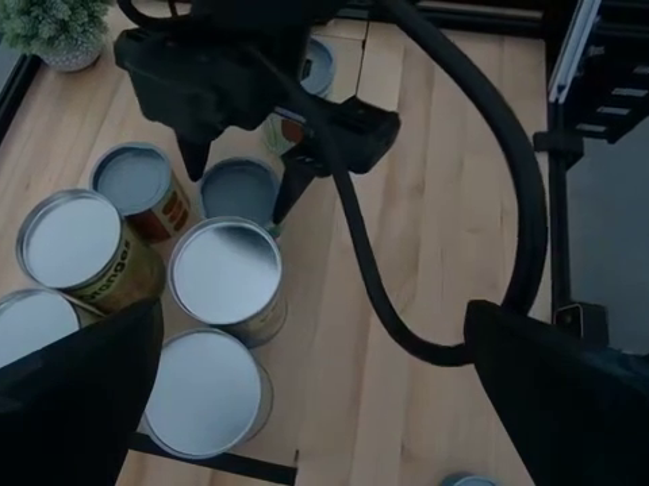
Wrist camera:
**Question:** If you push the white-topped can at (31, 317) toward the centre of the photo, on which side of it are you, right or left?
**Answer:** left

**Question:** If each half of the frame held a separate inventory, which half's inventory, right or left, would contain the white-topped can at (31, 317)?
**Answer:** left

